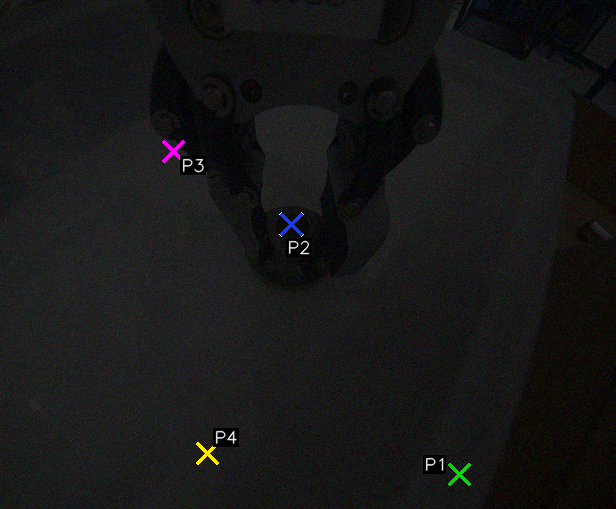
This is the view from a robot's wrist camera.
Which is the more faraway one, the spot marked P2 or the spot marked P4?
the spot marked P2
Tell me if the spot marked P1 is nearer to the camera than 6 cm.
no
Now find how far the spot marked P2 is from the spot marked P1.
14.7 cm
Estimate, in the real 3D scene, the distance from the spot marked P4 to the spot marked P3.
21.1 cm
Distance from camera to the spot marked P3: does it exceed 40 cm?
no
